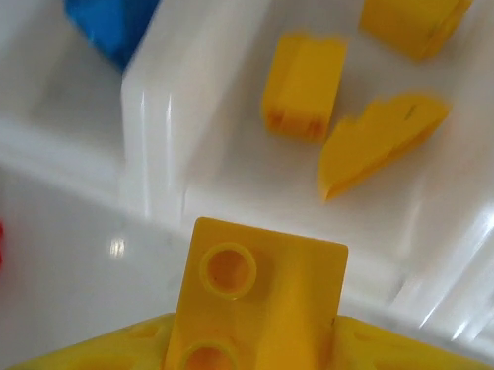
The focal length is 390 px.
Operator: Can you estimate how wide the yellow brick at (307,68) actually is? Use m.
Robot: 0.031
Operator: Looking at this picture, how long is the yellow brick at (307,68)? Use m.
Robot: 0.047
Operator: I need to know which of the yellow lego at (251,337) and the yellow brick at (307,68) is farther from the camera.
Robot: yellow brick
